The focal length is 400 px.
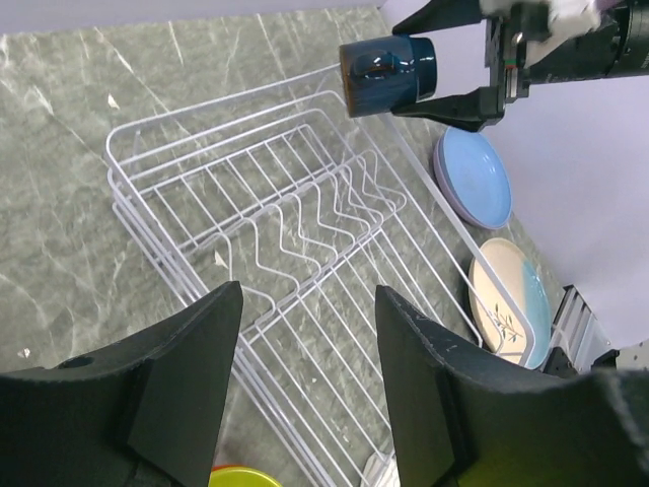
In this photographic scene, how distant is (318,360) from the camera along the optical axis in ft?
1.42

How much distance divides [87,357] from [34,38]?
1.469 feet

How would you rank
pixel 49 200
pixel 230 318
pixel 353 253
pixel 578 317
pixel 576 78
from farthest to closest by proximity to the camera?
pixel 578 317, pixel 353 253, pixel 49 200, pixel 576 78, pixel 230 318

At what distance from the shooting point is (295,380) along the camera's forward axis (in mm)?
409

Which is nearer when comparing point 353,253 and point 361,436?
point 361,436

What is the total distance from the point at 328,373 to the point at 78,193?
30.5 cm

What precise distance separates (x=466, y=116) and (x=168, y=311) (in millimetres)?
302

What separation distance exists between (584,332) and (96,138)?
2.930ft

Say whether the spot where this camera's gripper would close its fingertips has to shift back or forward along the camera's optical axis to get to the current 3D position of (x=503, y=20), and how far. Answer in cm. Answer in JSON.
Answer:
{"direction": "forward", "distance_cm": 9.3}

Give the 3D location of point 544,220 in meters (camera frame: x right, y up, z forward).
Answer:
(0.452, 0.052, 0.806)

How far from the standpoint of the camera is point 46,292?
0.32 meters

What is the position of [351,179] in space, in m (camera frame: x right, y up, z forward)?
(0.040, 0.096, 0.567)

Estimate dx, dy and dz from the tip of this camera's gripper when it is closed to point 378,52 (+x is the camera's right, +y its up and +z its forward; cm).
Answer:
(5.1, 17.5, 17.2)

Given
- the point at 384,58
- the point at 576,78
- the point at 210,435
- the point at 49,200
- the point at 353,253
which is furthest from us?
the point at 353,253

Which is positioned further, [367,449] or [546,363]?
[546,363]

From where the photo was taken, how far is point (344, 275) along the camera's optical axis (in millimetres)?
497

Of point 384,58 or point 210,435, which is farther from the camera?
point 384,58

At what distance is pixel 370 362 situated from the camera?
47.1 cm

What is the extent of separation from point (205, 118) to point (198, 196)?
0.10 metres

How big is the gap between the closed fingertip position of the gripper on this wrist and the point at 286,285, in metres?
0.30

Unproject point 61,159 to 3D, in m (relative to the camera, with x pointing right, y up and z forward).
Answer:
(-0.239, 0.079, 0.359)

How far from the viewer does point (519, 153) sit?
30.57 inches

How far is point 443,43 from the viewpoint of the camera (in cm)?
77.5

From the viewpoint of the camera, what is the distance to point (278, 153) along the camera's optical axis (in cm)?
50.8

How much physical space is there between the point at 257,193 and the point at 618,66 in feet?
1.14

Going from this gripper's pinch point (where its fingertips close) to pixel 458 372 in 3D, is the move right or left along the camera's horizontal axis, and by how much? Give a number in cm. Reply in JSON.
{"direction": "right", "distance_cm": 3.0}

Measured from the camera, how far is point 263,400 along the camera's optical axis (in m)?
0.38
